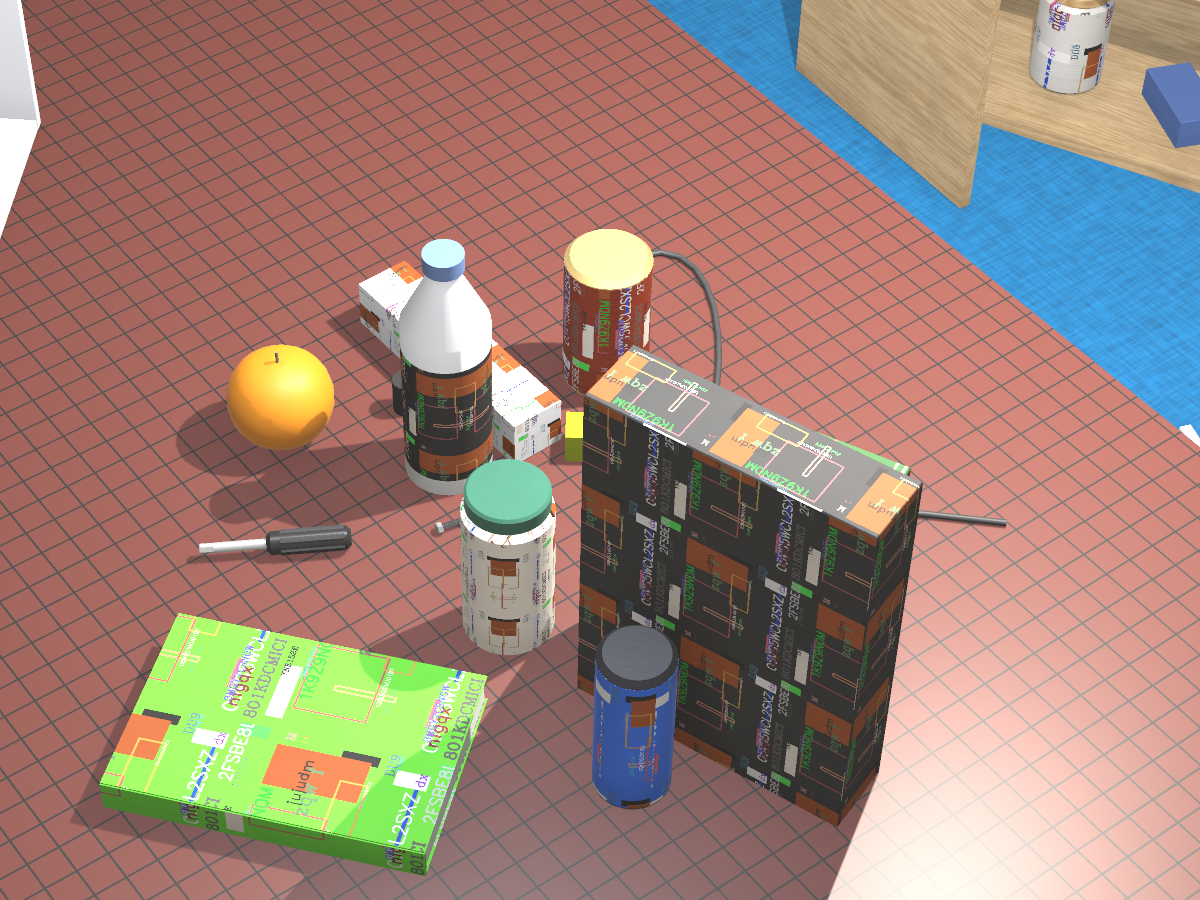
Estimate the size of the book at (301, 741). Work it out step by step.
Physical size ≈ 22.6 cm
Edge pixels: (135, 706), (459, 776)
Size in the image = sqrt((459 - 135)^2 + (776 - 706)^2) = 331 px
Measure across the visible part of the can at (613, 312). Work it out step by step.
Physical size ≈ 6.4 cm
Edge pixels: (563, 311), (650, 313)
Size in the image = sqrt((650 - 563)^2 + (313 - 311)^2) = 87 px
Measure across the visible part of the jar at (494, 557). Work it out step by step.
Physical size ≈ 6.3 cm
Edge pixels: (461, 557), (554, 557)
Size in the image = 554 - 461 = 93 px
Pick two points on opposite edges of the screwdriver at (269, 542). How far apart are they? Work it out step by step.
Physical size ≈ 10.8 cm
Edge pixels: (199, 548), (350, 536)
Size in the image = sqrt((350 - 199)^2 + (548 - 536)^2) = 151 px
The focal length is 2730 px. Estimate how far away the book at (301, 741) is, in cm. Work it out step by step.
Distance = focal length * physical size / size in the image = 2730 * 22.6 / 331 = 186.4 cm
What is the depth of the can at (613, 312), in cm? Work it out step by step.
Distance = focal length * physical size / size in the image = 2730 * 6.4 / 87 = 200.8 cm
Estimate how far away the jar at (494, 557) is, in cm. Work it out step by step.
Distance = focal length * physical size / size in the image = 2730 * 6.3 / 93 = 184.9 cm
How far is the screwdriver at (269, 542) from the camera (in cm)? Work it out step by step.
Distance = focal length * physical size / size in the image = 2730 * 10.8 / 151 = 195.3 cm
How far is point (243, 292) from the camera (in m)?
2.153
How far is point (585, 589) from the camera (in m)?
1.804
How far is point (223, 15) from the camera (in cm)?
240.0
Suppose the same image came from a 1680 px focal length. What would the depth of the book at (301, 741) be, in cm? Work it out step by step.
Distance = focal length * physical size / size in the image = 1680 * 22.6 / 331 = 114.7 cm
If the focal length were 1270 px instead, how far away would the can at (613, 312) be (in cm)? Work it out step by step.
Distance = focal length * physical size / size in the image = 1270 * 6.4 / 87 = 93.4 cm
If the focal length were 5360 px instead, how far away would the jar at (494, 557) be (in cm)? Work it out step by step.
Distance = focal length * physical size / size in the image = 5360 * 6.3 / 93 = 363.1 cm
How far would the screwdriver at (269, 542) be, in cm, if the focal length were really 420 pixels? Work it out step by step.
Distance = focal length * physical size / size in the image = 420 * 10.8 / 151 = 30.0 cm
